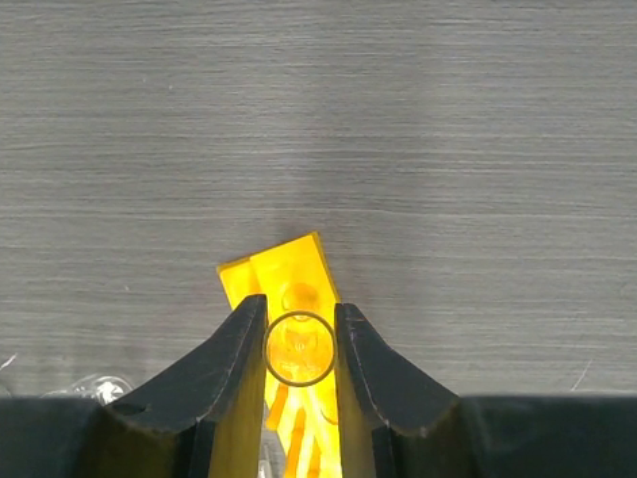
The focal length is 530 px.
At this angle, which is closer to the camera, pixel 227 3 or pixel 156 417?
pixel 156 417

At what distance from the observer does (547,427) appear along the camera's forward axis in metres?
0.033

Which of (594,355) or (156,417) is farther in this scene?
(594,355)

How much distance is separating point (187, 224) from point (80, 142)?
0.103 meters

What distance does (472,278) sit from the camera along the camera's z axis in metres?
0.390

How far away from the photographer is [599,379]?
0.387m

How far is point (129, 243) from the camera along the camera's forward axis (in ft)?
1.297

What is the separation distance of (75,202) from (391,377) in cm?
36.8

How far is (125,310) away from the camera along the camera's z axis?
0.394m

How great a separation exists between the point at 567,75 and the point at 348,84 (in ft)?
0.527

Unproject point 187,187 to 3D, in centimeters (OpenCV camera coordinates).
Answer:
(-9.8, -3.8, 39.5)

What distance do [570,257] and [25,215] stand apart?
0.409 m

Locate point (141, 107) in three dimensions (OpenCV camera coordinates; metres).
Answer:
(-0.133, -0.099, 0.397)

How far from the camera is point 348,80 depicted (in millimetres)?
395

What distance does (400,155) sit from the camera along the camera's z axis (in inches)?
15.47

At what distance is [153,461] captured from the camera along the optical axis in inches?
1.82

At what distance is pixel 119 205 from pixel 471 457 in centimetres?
39.5

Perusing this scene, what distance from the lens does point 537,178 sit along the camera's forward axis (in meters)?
0.391

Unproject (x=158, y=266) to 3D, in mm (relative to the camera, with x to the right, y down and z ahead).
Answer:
(-120, 20, 395)

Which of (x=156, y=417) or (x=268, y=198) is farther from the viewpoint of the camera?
(x=268, y=198)

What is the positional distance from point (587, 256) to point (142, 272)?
1.081ft
